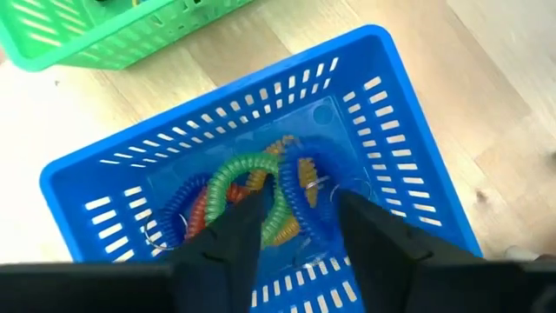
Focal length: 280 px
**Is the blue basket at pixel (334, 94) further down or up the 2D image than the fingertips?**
up

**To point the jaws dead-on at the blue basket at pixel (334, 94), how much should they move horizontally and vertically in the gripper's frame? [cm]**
right: 2.4 centimetres, up: 3.0 centimetres

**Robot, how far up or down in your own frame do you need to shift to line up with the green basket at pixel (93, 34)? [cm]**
up: 6.2 centimetres

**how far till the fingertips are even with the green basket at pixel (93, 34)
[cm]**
about 2.8 centimetres

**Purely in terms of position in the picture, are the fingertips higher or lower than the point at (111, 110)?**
lower

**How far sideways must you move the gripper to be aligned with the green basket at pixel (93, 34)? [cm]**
left: 8.5 centimetres

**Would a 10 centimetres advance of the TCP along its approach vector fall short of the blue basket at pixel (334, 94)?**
no

